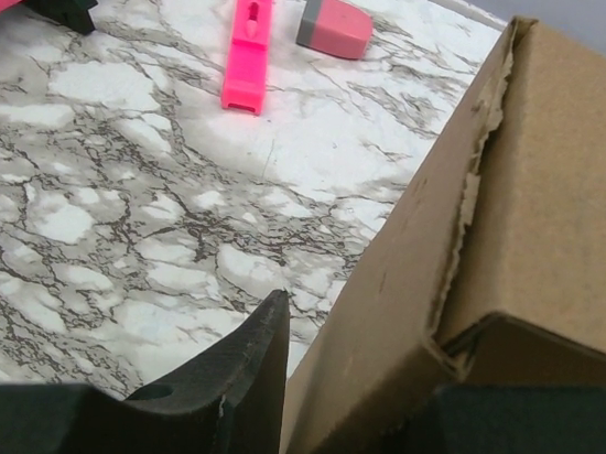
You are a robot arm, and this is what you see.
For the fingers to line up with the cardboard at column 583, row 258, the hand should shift 3.6 centimeters right.
